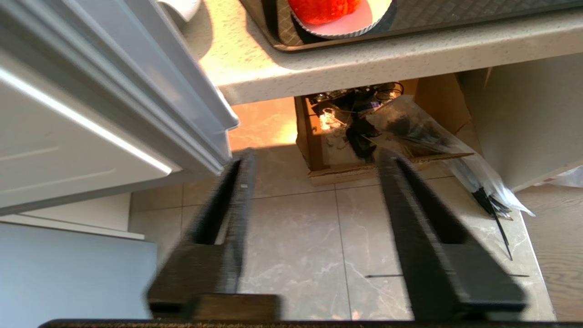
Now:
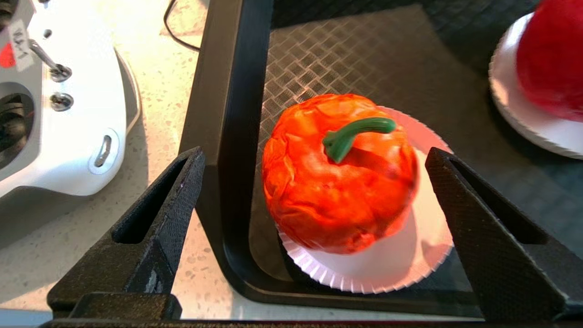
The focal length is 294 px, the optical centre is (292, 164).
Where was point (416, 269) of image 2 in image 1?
[371, 28]
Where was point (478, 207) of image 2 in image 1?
on the gripper
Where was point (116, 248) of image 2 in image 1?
on the gripper
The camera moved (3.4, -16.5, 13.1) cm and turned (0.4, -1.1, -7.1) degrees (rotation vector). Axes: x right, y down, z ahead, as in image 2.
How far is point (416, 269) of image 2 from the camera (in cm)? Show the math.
Same point in image 1: (371, 28)
Lens distortion: small
Without the rotation = (371, 28) rotated by (-0.4, 1.1, 7.1) degrees = (393, 41)
Disparity in y = 41 - 269 = -228 px
Pixels from centre = 41 - 164 = -123 px
Depth = (focal length · move down - pixels from centre · move ahead) / disparity = (294 · (-16.5) - (-123) · 13.1) / (-228) = (-4851 - (-1611.3)) / (-228) = -3239.7 / (-228) = 14.2 cm
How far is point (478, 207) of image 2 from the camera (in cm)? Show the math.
Same point in image 1: it moves with the camera, so can't triangulate
Estimated depth ≈ 8.6 cm
